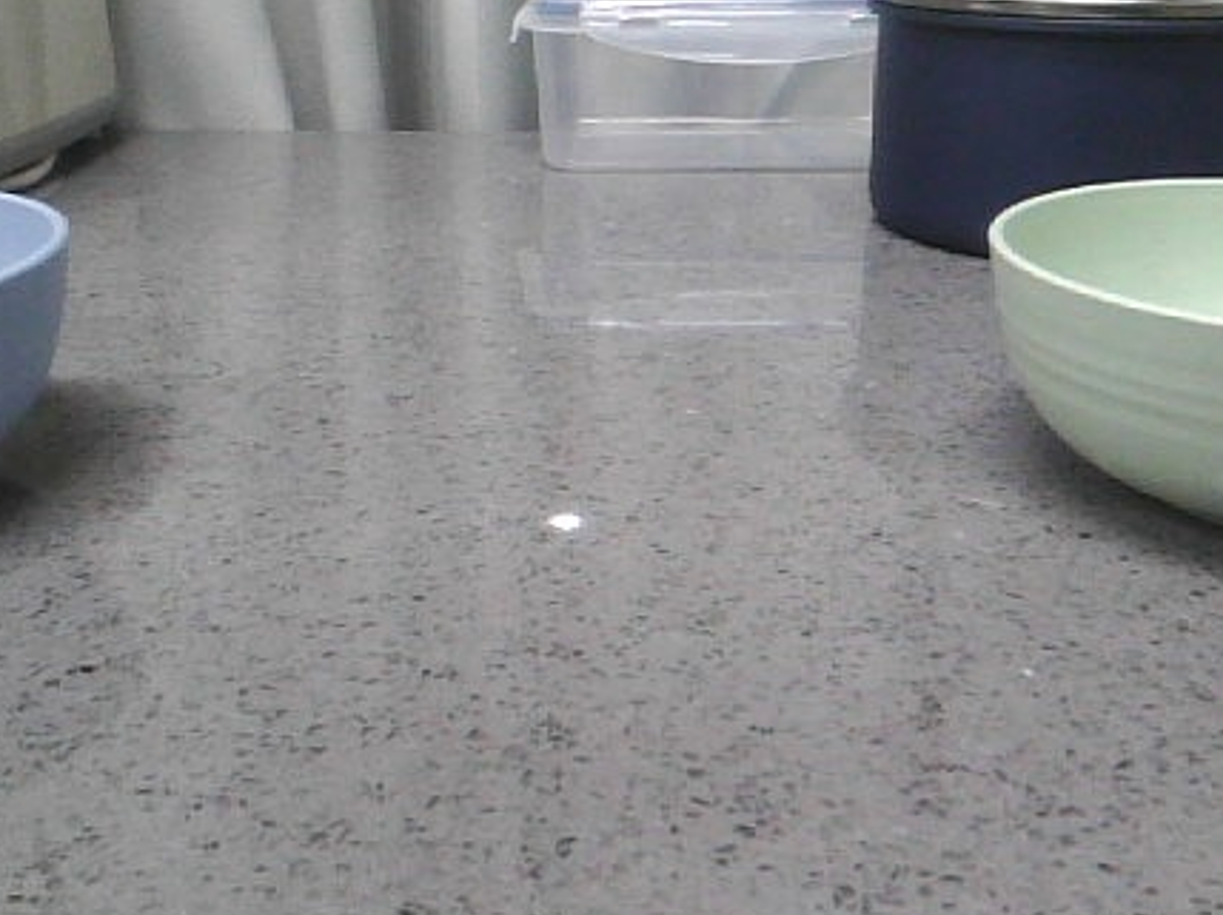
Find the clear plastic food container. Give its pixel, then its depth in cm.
(725, 75), 81.7 cm
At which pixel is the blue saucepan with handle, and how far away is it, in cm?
(1056, 61), 47.3 cm
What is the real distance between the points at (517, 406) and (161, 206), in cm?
59.0
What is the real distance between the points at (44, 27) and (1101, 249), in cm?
46.5
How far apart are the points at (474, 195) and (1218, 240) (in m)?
0.50
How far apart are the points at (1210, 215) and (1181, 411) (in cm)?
12.3
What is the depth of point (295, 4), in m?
0.80
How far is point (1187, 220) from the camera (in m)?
0.37
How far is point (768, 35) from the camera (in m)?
0.62
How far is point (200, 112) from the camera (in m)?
0.74
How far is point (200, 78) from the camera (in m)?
0.74
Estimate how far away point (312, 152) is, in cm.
82.2
